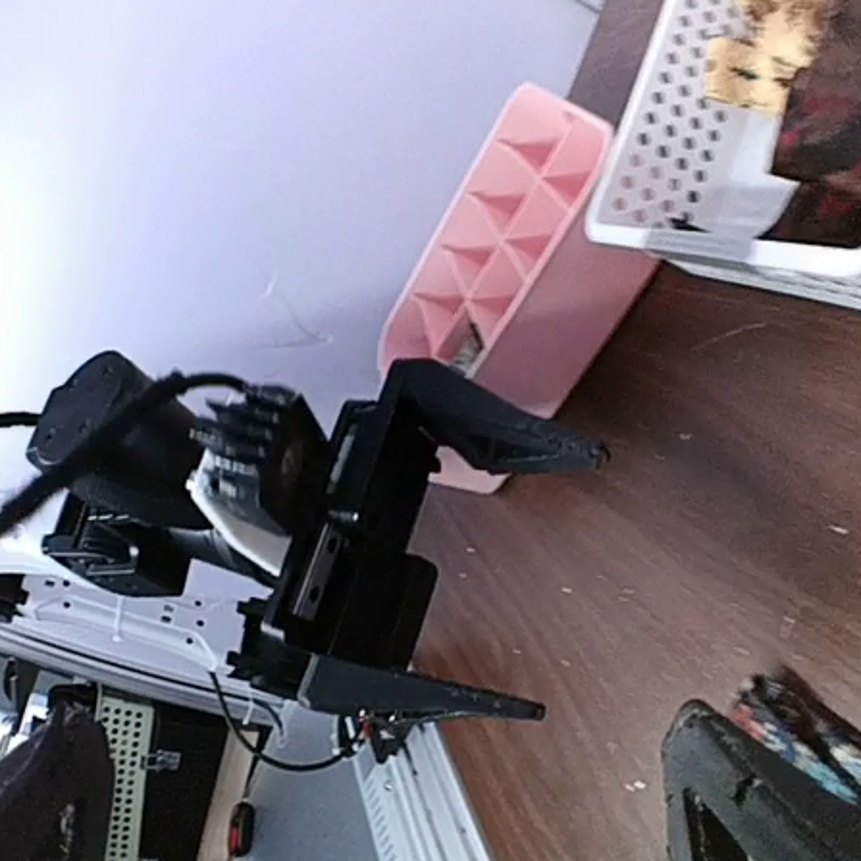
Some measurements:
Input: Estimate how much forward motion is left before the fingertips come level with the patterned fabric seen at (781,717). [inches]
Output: 3.3
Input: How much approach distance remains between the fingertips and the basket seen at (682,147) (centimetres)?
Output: 32.2
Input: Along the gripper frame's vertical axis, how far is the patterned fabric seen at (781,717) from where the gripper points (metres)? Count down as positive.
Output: +0.120
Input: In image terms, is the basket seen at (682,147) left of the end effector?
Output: No.
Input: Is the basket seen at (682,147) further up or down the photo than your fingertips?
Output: Up.
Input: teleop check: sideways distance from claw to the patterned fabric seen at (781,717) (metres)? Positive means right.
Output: +0.169
